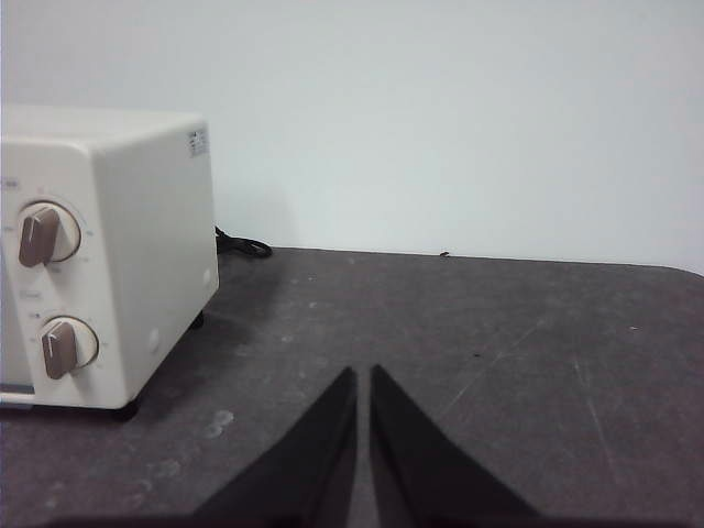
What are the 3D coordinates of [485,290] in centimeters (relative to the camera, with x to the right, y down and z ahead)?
(15.9, 3.6, 63.3)

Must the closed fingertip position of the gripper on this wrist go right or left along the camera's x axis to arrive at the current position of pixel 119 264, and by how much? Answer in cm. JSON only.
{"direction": "left", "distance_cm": 15.2}

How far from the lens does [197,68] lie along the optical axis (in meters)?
0.651

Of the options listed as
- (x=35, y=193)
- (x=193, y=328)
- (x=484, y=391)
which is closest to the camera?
(x=35, y=193)

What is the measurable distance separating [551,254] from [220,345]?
505 millimetres

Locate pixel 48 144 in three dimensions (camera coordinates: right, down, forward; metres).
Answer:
(-0.172, -0.065, 0.275)

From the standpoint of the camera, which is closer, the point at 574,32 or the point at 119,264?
the point at 119,264

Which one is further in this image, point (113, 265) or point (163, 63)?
point (163, 63)

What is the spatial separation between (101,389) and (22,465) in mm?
67

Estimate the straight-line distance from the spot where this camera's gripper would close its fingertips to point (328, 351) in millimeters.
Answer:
359

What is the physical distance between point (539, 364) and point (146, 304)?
1.147 feet

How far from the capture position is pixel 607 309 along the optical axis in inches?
23.61

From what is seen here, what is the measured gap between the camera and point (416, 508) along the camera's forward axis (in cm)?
6.8

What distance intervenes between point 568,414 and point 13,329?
0.408 m

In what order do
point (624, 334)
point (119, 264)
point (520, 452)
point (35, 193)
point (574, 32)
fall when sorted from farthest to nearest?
1. point (574, 32)
2. point (624, 334)
3. point (520, 452)
4. point (119, 264)
5. point (35, 193)

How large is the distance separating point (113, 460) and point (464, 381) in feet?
0.918

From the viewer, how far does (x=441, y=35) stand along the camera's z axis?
62.8 cm

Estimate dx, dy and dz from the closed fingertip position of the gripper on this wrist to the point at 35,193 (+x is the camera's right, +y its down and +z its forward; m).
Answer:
(-0.187, -0.069, 0.161)

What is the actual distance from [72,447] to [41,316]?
0.316 ft

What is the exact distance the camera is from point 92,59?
65.0cm

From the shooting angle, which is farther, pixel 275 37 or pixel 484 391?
pixel 275 37

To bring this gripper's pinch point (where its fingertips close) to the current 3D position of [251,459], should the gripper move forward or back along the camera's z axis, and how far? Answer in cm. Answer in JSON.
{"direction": "forward", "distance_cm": 21.7}

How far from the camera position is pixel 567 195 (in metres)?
0.704

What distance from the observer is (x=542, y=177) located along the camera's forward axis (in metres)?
0.696

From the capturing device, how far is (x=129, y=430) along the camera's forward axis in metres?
0.359

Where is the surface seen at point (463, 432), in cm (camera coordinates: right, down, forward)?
(7.8, 12.9, 37.6)

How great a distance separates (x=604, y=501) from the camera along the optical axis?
0.320 m
